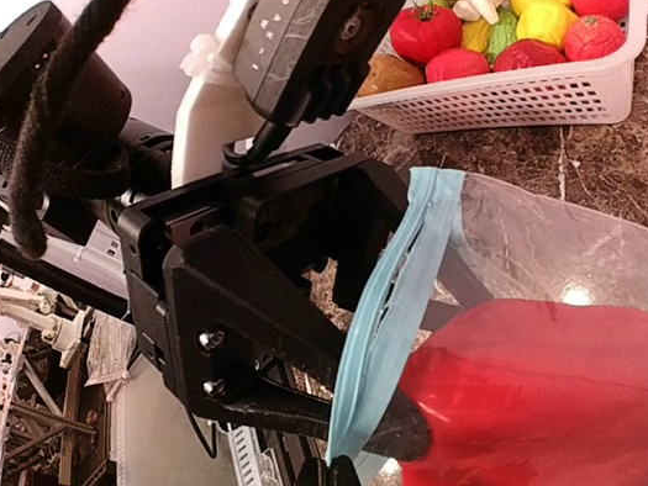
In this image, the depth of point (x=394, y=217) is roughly 16 centimetres.
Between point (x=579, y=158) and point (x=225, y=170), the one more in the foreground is point (x=225, y=170).
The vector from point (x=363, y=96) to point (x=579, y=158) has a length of 22 centimetres.
